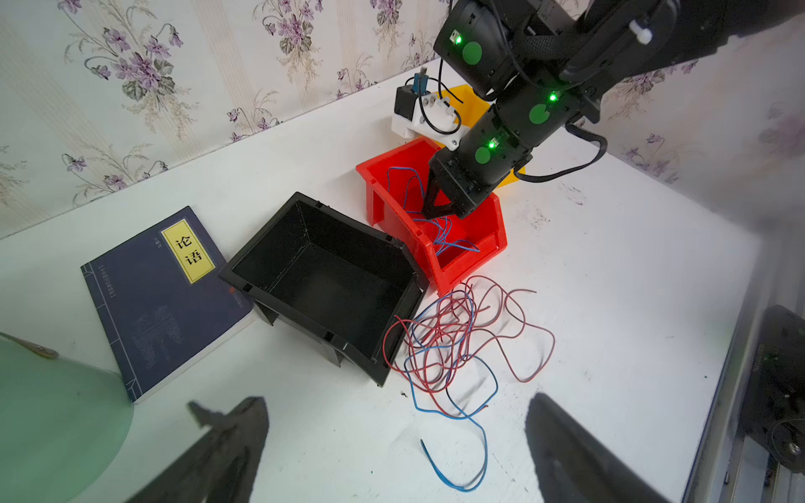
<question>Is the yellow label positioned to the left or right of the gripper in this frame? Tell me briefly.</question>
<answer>The yellow label lies to the gripper's left.</answer>
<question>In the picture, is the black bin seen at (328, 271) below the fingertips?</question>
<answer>No.</answer>
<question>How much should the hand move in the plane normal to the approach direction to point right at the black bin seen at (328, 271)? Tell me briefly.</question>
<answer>The gripper should go 9 centimeters left and 10 centimeters down.</answer>
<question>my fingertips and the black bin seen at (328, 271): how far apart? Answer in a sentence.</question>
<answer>The black bin seen at (328, 271) is located 28 centimeters from the end effector's fingertips.</answer>
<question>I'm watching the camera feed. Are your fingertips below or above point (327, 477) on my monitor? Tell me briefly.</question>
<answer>In the camera image, the fingertips are above point (327, 477).</answer>
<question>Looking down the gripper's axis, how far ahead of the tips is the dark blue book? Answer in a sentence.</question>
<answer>Measured along the approach axis, the fingertips are short of the dark blue book by 19 centimeters.</answer>
